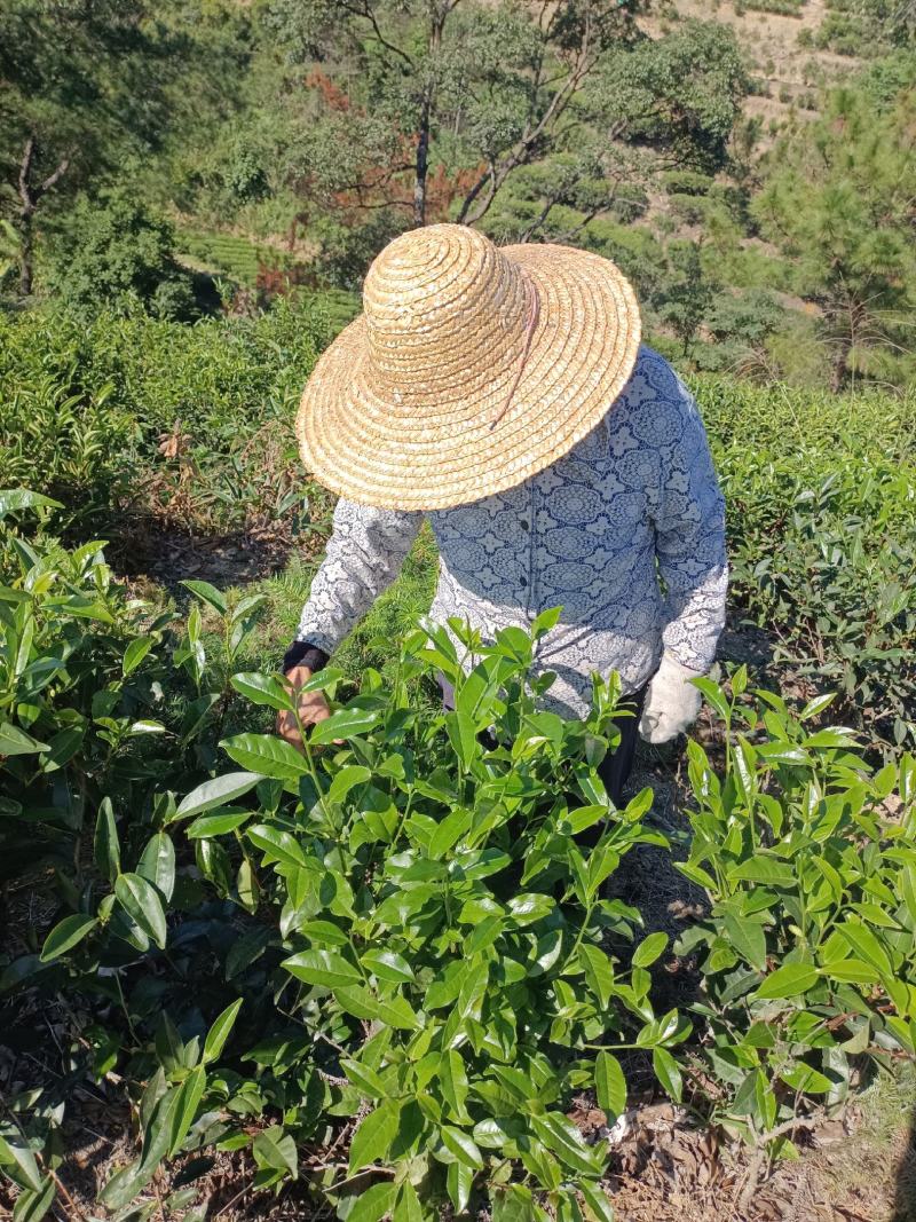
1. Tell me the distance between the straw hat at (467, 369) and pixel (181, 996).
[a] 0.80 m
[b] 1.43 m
a
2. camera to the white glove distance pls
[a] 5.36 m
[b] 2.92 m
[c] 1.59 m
c
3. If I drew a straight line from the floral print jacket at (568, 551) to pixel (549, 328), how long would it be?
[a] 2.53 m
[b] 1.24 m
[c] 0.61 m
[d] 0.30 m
d
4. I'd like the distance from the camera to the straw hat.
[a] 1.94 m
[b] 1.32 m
b
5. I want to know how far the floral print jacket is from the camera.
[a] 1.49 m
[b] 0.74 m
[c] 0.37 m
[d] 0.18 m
a
